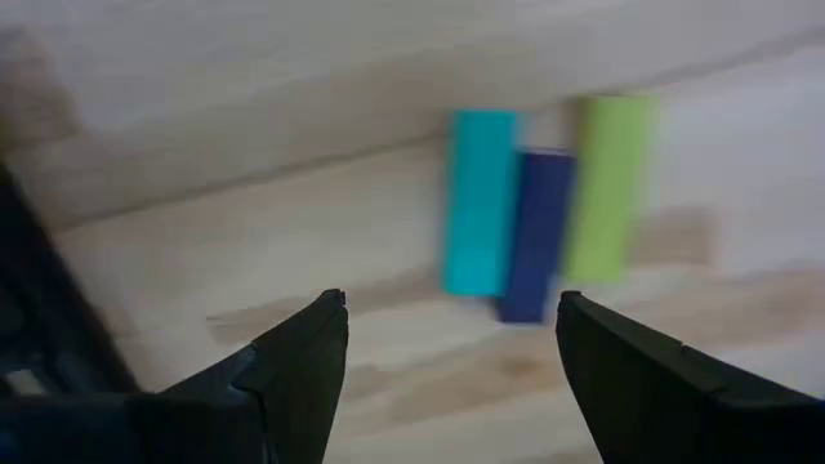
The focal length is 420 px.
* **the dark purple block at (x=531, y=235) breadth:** 0.8 inches.
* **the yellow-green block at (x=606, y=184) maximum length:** 3.0 inches.
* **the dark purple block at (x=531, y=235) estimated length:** 2.9 inches.
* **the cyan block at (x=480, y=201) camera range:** 6.5 inches.
